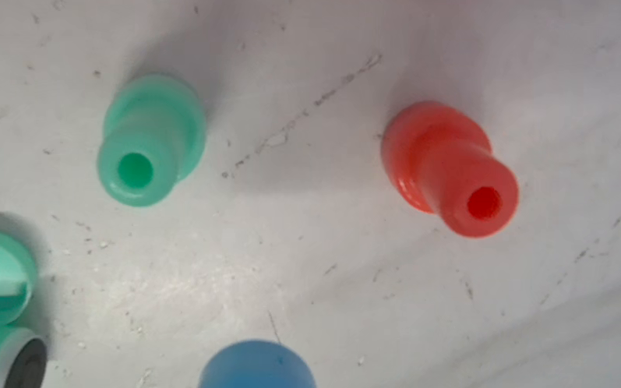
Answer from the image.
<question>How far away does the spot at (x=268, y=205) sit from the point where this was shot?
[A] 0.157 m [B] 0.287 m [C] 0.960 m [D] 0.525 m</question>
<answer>A</answer>
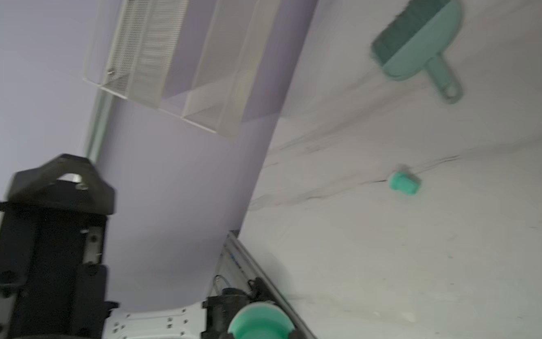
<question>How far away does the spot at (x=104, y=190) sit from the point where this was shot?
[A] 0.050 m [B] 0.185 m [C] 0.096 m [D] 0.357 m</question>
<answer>B</answer>
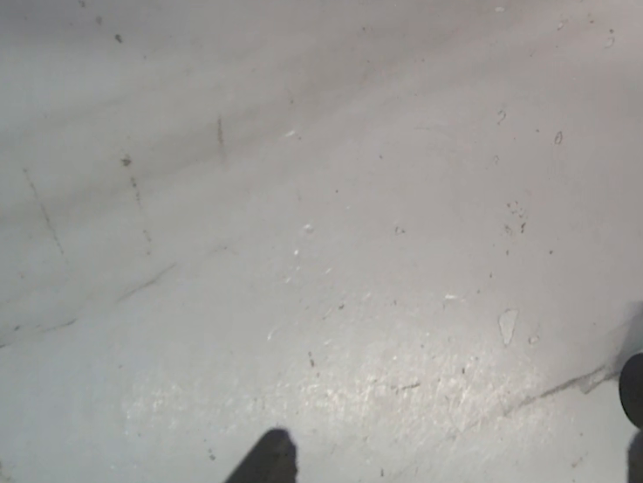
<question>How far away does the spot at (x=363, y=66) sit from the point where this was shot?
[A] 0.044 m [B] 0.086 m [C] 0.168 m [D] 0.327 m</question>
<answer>C</answer>
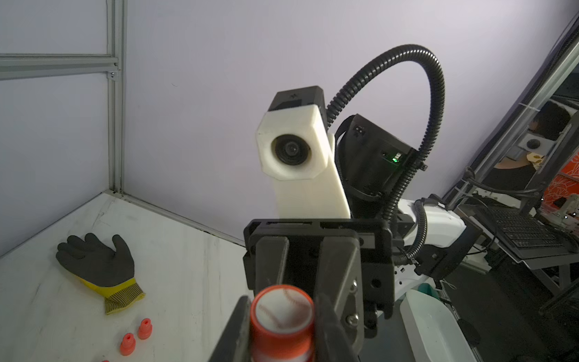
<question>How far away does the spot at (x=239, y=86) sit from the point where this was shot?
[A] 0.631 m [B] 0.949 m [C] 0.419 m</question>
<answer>A</answer>
